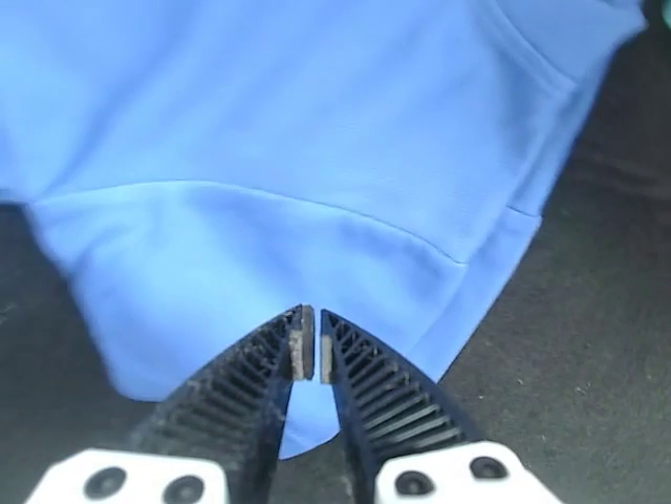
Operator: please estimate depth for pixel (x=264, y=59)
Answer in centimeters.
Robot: 15.9
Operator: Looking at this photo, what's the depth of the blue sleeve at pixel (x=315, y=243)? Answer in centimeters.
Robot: 17.9
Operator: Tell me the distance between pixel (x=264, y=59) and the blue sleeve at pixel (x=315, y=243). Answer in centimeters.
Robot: 6.6
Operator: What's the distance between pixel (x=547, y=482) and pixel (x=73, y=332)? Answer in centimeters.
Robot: 21.4
